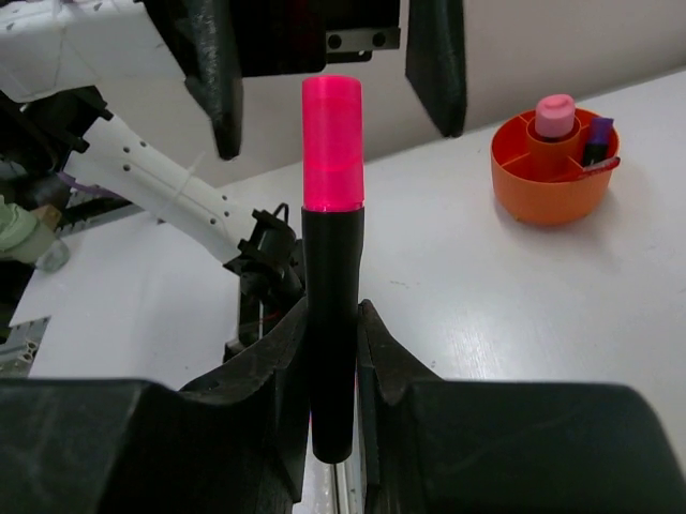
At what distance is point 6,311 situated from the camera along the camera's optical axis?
0.80 m

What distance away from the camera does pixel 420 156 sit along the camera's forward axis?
2.388ft

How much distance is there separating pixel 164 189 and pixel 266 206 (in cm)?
32.0

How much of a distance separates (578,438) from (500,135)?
0.60 metres

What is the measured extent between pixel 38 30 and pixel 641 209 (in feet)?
2.16

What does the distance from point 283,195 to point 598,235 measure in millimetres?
501

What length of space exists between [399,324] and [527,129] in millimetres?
297

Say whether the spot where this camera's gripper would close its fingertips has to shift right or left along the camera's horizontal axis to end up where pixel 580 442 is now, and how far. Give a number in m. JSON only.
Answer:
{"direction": "right", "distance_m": 0.023}

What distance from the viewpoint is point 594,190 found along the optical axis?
0.51m

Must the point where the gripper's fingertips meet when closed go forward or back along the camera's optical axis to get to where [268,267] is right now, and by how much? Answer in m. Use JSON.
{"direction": "forward", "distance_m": 0.352}

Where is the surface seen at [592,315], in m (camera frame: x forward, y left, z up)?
(0.483, -0.278, -0.071)

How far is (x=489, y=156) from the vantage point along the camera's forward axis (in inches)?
26.85

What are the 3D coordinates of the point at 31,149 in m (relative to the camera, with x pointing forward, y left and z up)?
(0.372, 0.287, 0.094)

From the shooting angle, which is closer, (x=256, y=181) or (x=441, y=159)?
(x=441, y=159)

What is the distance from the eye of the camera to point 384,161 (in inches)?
29.48

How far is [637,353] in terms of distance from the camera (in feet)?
1.46

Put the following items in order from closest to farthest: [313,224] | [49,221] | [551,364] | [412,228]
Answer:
1. [313,224]
2. [551,364]
3. [412,228]
4. [49,221]

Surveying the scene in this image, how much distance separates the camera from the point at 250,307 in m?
0.63

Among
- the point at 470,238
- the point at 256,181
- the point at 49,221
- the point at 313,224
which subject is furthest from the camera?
the point at 49,221

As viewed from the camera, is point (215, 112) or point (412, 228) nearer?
point (215, 112)

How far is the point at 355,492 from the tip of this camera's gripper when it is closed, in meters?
0.38

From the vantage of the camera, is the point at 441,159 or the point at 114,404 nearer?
the point at 114,404

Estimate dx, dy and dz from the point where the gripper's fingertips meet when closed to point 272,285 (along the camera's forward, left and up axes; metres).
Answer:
(0.389, 0.096, -0.021)

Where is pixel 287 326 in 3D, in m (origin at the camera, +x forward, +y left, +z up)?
(0.114, 0.017, -0.019)

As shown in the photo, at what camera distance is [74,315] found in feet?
2.41

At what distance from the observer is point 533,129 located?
1.720 feet

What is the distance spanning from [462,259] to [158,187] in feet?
1.28
